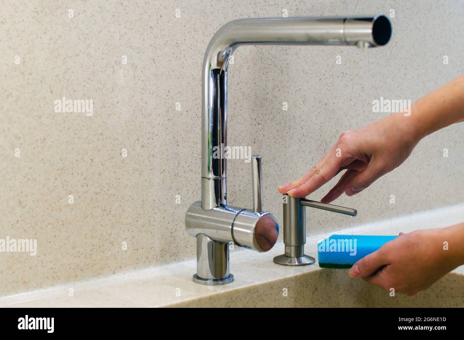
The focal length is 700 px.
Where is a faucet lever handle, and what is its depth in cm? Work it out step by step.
Position in the image: (257, 183)
Opposite edges: (256, 154), (258, 213)
Apparent span = sqrt((258 - 256)^2 + (213 - 154)^2) = 59 px
True span ≈ 6.7 cm
Distance from the camera = focal length * true span / apparent span = 700 * 6.7 / 59 = 79.5 cm
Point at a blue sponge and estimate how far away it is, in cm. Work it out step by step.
Position in the image: (348, 249)
Opposite edges: (318, 256), (396, 237)
Apparent span = sqrt((396 - 318)^2 + (256 - 237)^2) = 80 px
True span ≈ 10.0 cm
Distance from the camera = focal length * true span / apparent span = 700 * 10.0 / 80 = 87.5 cm
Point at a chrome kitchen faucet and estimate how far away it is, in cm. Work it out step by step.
Position in the image: (215, 78)
Opposite edges: (194, 280), (300, 18)
Apparent span = sqrt((300 - 194)^2 + (280 - 18)^2) = 283 px
True span ≈ 32.1 cm
Distance from the camera = focal length * true span / apparent span = 700 * 32.1 / 283 = 79.4 cm
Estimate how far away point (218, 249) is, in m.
0.835
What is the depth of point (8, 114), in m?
0.785
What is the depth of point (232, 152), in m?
0.948
